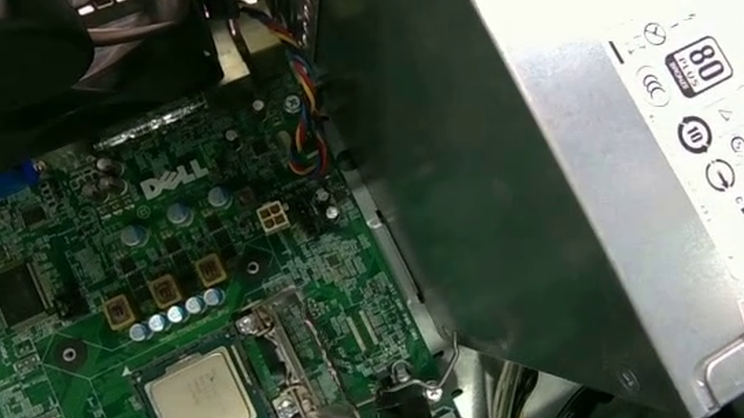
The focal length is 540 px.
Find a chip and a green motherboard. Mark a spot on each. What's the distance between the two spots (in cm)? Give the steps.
Chip: pixel (15, 289), depth ≈ 20.4 cm
Green motherboard: pixel (176, 311), depth ≈ 20.5 cm
Offset in the image plane ≈ 6.2 cm
Depth offset = 20.5 − 20.4 = 0.1 cm
Straight-line distance = √(offset in the image plane² + depth offset²) = √(6.2² + 0.1²) = 6.2 cm
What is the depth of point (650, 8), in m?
0.10
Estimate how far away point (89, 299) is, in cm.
20.9
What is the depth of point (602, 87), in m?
0.09
